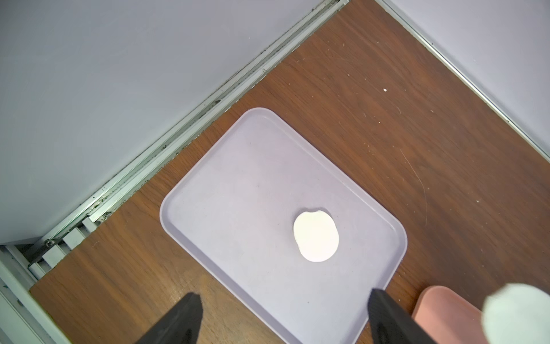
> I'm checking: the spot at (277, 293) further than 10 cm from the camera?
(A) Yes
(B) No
A
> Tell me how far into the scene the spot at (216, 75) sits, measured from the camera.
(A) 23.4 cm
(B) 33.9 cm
B
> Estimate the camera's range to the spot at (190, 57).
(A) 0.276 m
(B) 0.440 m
A
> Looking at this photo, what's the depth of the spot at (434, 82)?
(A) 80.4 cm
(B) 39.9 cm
B
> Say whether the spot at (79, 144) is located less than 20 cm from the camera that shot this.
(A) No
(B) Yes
A
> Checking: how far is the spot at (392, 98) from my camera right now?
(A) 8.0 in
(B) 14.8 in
B
